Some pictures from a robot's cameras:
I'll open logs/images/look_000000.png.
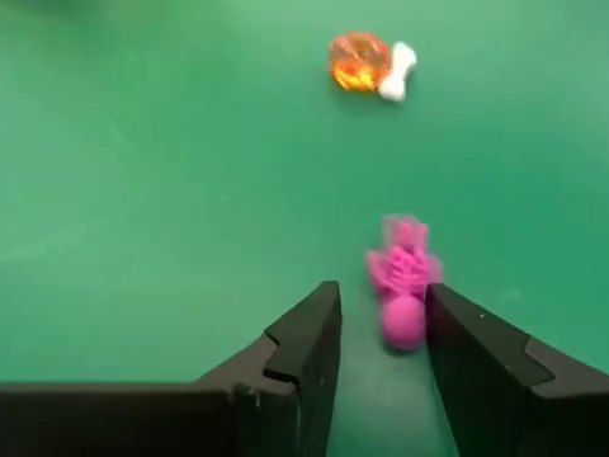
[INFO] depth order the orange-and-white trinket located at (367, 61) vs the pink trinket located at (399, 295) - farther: The orange-and-white trinket.
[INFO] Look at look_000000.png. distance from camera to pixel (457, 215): 124 millimeters.
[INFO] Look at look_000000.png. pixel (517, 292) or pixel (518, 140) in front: Pixel (517, 292).
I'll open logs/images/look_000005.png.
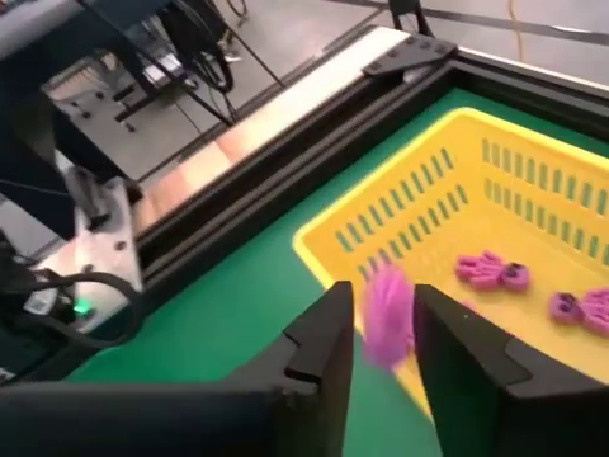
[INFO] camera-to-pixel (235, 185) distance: 329 millimeters.
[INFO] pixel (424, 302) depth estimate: 90 millimeters.
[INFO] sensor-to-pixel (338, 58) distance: 404 millimeters.
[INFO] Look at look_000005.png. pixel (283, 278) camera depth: 264 millimeters.
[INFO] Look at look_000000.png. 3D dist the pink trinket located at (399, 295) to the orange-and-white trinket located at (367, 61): 89 millimeters.
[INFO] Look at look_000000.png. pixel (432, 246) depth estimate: 119 millimeters.
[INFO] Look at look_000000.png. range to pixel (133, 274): 126 millimeters.
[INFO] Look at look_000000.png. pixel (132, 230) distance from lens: 134 millimeters.
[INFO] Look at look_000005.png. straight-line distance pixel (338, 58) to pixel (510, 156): 260 millimeters.
